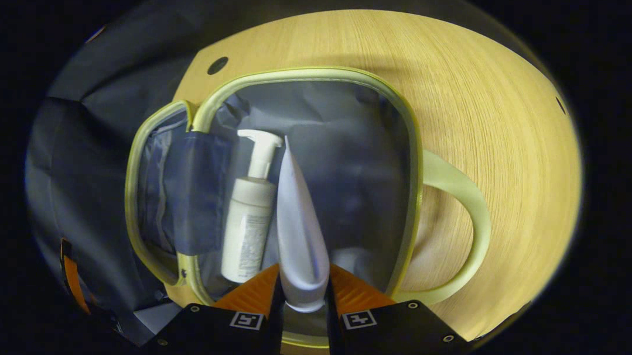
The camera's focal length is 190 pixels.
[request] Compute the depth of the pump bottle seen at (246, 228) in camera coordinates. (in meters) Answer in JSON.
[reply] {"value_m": 0.169}
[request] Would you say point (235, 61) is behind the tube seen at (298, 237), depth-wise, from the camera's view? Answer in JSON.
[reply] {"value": true}
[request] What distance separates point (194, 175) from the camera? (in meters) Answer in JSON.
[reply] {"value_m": 0.166}
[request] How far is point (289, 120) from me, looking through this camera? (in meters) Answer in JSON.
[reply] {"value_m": 0.196}
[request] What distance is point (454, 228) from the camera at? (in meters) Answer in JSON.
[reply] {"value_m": 0.151}
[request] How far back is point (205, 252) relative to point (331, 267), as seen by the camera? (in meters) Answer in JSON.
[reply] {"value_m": 0.040}
